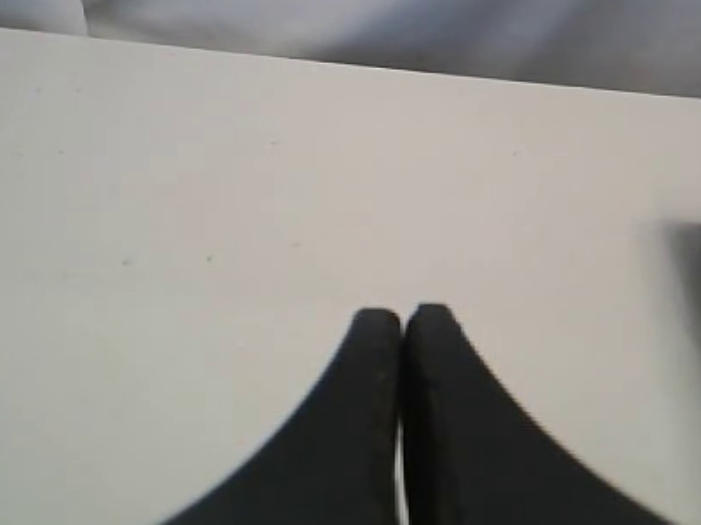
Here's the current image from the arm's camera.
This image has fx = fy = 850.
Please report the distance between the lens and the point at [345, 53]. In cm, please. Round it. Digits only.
84
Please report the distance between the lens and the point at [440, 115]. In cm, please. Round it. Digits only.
62
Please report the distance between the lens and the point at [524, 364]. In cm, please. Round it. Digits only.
41
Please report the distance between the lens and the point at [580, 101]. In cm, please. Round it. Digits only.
65
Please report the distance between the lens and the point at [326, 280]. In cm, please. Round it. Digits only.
45
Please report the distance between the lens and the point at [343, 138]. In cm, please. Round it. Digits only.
58
